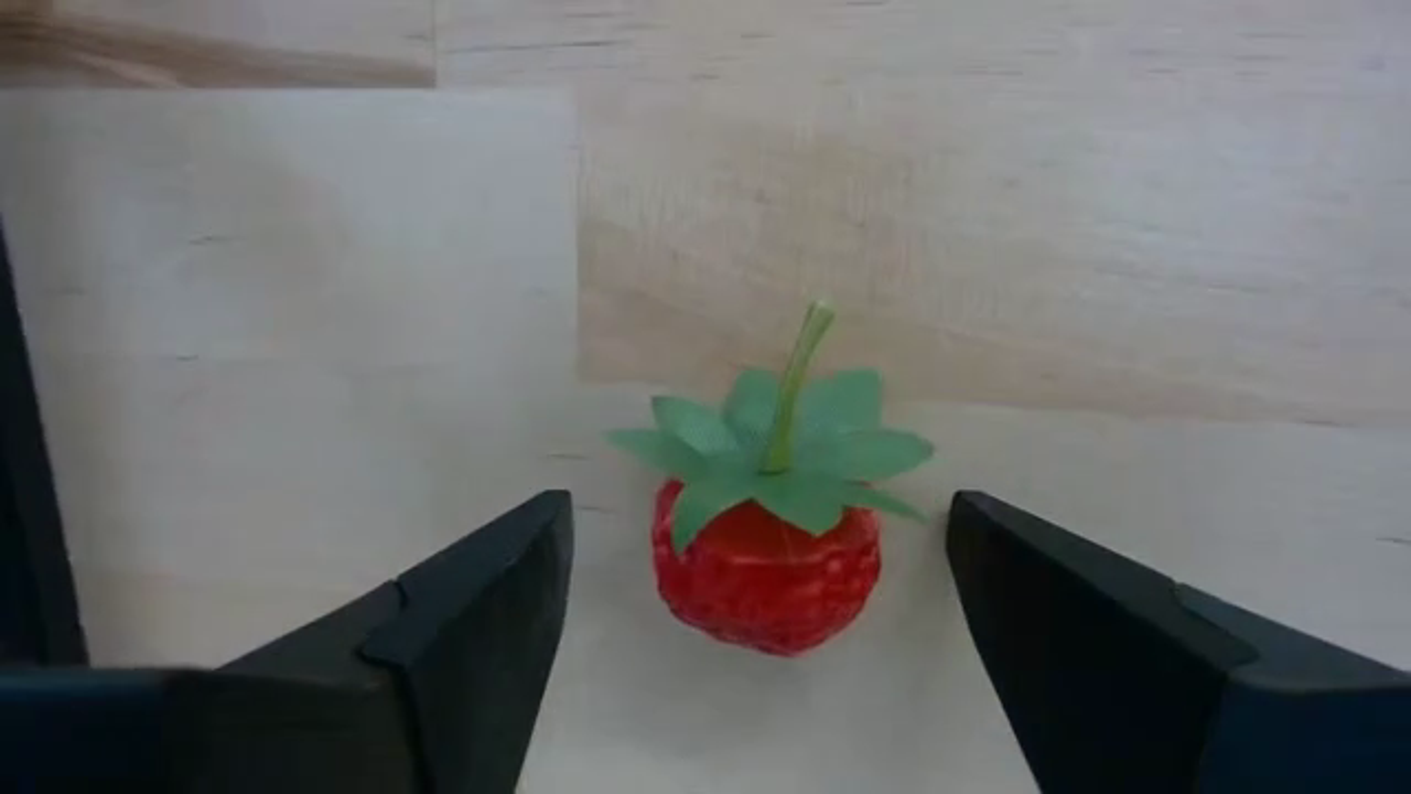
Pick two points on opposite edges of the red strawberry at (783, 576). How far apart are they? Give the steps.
Physical size: about 2.8 cm
Opposite edges: (652, 557), (870, 590)
Size in pixels = sqrt((870 - 652)^2 + (590 - 557)^2) = 220 px
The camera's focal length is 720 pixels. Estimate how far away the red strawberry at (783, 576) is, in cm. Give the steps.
Depth = focal length * physical size / size in pixels = 720 * 2.8 / 220 = 9.2 cm
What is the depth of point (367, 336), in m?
0.117
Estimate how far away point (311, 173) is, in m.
0.111
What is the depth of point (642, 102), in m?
0.101
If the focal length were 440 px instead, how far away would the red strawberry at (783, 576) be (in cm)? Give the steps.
Depth = focal length * physical size / size in pixels = 440 * 2.8 / 220 = 5.6 cm
